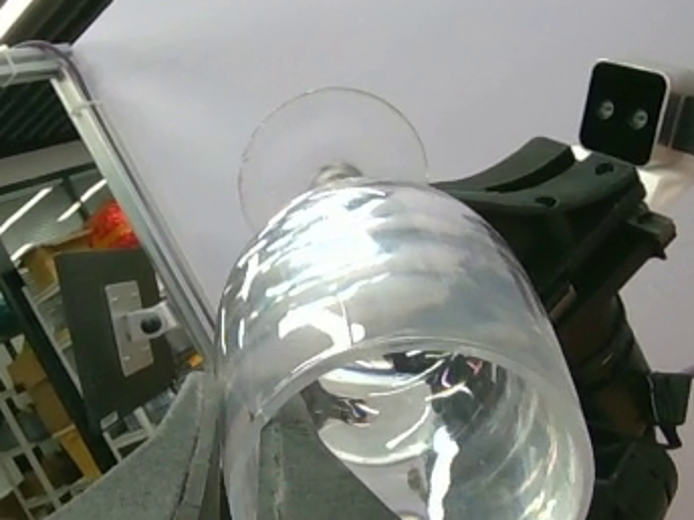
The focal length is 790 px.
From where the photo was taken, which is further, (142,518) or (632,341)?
(632,341)

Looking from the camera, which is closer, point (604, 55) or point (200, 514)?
point (200, 514)

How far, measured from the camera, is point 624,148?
1.155 feet

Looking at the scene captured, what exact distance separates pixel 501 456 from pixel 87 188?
4.990 metres

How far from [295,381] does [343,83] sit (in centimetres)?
68.5

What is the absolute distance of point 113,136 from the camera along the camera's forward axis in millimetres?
956

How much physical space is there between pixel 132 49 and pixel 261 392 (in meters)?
0.853

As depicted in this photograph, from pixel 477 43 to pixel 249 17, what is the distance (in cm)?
24.7

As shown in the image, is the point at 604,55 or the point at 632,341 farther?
the point at 604,55

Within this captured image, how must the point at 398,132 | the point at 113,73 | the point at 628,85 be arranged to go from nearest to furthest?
the point at 398,132, the point at 628,85, the point at 113,73

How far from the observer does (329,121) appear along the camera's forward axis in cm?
27.2

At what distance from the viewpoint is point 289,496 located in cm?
8.6

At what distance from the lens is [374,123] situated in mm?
272

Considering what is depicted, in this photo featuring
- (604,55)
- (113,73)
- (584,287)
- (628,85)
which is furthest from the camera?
(113,73)

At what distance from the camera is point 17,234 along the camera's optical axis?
4368 mm

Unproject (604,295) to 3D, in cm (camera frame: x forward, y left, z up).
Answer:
(31.9, -10.1, -1.4)

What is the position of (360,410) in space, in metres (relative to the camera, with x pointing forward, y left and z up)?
(0.158, -0.002, -0.030)

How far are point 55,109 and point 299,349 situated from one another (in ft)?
15.040

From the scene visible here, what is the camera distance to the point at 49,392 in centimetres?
416.1

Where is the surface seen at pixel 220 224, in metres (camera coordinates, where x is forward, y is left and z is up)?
(0.916, 0.149, 0.041)

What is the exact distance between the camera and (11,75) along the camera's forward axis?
34.92 inches

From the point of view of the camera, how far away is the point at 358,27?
76.0cm

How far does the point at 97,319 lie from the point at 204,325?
129 millimetres
